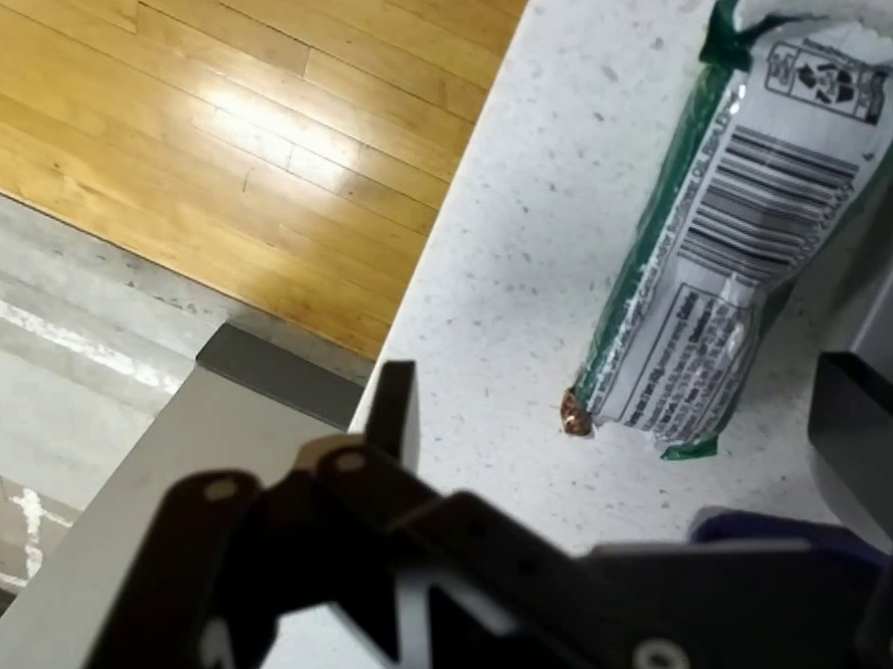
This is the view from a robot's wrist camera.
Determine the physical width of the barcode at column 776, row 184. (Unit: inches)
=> 1.0 inches
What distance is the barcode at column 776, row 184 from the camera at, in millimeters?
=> 146 millimeters
